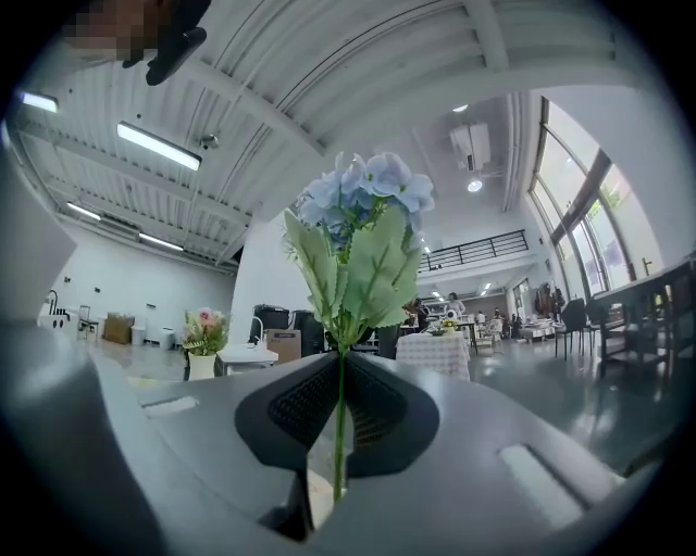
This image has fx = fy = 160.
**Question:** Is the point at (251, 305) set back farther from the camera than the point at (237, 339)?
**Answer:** yes

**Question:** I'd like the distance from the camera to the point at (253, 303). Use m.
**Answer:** about 2.35 meters

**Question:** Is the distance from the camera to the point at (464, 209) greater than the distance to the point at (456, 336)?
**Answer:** yes

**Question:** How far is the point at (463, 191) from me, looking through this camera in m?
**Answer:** about 5.13 meters

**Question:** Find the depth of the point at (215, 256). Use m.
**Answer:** about 3.95 meters

